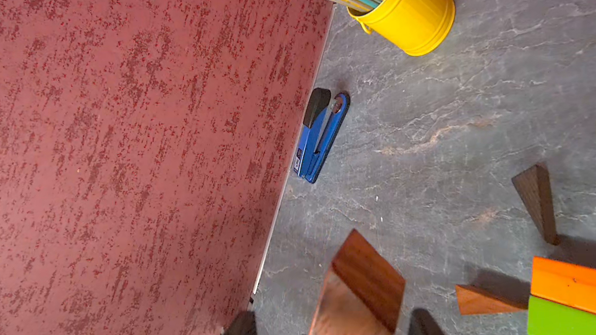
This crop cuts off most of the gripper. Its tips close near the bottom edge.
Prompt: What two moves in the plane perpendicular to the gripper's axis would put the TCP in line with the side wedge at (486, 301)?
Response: 144 millimeters right / 178 millimeters down

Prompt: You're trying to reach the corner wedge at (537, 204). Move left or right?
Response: right

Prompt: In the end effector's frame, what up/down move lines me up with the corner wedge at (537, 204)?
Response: 97 millimeters down

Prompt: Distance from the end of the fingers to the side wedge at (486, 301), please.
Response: 278 millimeters

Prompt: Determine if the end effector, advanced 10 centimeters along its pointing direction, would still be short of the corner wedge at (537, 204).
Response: yes

